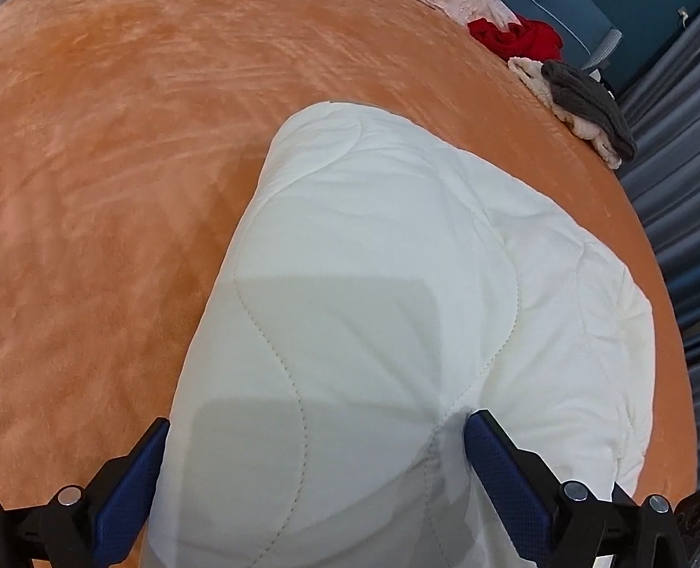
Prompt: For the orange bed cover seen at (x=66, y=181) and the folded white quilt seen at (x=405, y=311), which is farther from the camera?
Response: The orange bed cover.

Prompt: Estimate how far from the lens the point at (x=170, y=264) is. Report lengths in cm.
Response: 15.4 cm.

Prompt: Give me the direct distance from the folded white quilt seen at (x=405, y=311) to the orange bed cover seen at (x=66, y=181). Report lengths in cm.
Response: 19.3 cm.

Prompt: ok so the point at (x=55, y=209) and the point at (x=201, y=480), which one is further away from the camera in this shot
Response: The point at (x=55, y=209).

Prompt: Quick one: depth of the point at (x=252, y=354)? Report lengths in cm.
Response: 10.0 cm.

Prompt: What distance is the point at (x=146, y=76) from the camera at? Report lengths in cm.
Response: 21.0 cm.

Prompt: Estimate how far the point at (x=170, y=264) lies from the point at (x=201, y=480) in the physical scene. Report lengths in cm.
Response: 10.9 cm.

